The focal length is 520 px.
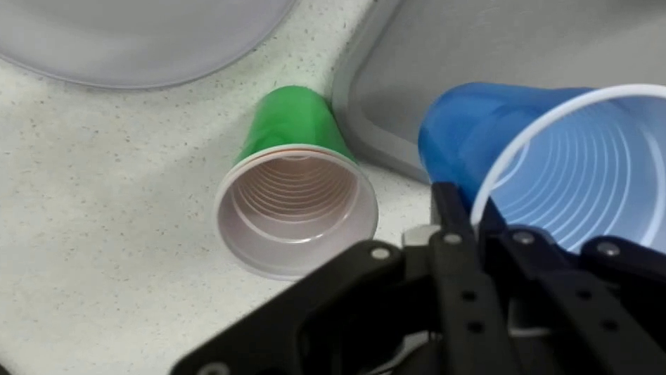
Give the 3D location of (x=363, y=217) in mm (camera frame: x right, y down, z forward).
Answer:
(18, 17, 298)

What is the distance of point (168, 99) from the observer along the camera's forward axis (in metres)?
0.38

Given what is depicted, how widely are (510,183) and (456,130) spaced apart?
0.213 ft

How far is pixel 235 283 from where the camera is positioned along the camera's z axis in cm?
49.8

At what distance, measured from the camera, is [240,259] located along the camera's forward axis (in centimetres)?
30.5

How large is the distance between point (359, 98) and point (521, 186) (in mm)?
191

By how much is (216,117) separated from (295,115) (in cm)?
10.0

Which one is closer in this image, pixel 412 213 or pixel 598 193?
pixel 598 193

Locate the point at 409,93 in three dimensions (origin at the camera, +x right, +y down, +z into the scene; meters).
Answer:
(0.059, -0.073, 0.394)

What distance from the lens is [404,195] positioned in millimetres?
450

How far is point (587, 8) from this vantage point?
364mm

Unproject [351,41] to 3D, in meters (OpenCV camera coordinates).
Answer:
(0.013, -0.105, 0.366)

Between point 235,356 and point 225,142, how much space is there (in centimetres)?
33.0

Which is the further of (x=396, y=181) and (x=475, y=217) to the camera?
(x=396, y=181)

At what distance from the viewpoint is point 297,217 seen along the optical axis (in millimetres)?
336

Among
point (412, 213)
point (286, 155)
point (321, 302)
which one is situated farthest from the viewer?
point (412, 213)

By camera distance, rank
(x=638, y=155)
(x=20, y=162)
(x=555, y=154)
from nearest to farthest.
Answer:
(x=638, y=155) < (x=555, y=154) < (x=20, y=162)

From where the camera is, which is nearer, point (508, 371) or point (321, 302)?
point (508, 371)

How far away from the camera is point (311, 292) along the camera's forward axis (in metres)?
0.11

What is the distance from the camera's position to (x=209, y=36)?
34.7 cm

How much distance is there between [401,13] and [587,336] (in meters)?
0.31

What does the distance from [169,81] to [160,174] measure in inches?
3.47

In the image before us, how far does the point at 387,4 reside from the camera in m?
0.35
